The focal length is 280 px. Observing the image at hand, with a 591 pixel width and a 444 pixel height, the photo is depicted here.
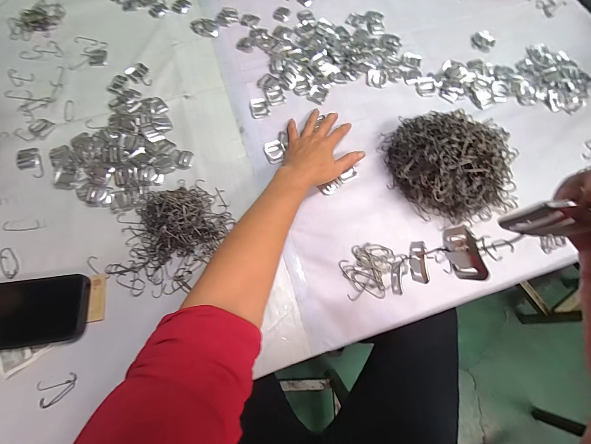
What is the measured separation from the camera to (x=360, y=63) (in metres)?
0.510

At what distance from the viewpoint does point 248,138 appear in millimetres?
456

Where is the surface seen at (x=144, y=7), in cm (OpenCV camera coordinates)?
(-30.9, -43.8, 56.1)

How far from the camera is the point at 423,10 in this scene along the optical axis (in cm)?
57.3

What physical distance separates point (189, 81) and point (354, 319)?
0.487 m

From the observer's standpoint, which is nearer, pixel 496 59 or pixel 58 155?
pixel 58 155

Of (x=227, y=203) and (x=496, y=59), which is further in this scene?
(x=496, y=59)

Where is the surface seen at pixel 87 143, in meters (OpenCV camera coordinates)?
(-0.331, -0.125, 0.437)

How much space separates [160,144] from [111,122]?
0.099 meters

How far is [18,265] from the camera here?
380 mm

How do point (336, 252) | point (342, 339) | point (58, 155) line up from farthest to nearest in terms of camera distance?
point (58, 155), point (336, 252), point (342, 339)

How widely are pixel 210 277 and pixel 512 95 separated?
1.992 feet

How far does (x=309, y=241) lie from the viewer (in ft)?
1.314

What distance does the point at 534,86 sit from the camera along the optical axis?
507 mm

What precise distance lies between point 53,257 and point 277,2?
0.617m

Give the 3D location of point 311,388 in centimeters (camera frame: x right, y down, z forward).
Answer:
(5.3, 55.4, 91.4)

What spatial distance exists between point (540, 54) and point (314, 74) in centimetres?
44.8

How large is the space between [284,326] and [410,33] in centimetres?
60.2

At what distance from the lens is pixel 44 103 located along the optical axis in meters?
0.474

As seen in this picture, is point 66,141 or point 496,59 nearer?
point 66,141

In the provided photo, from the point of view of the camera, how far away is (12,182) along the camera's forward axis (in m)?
0.418

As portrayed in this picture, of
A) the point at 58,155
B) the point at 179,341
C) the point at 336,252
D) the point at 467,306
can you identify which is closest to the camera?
the point at 179,341

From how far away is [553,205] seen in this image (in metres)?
0.105
